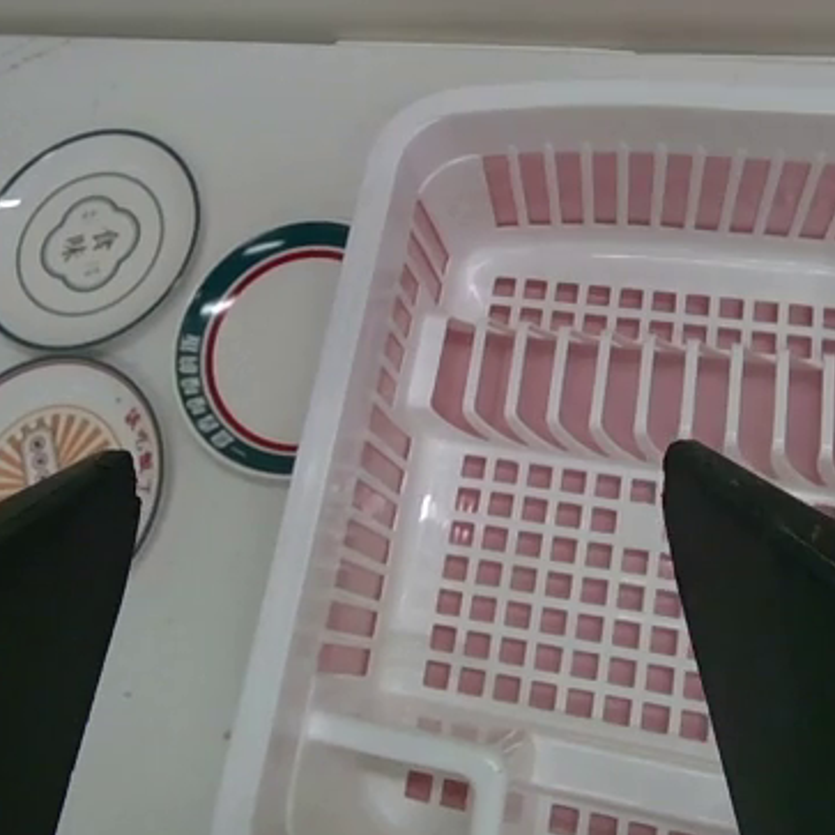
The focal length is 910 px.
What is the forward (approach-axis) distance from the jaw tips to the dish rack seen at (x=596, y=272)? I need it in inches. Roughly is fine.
approximately 13 inches

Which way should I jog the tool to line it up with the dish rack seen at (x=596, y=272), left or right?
right

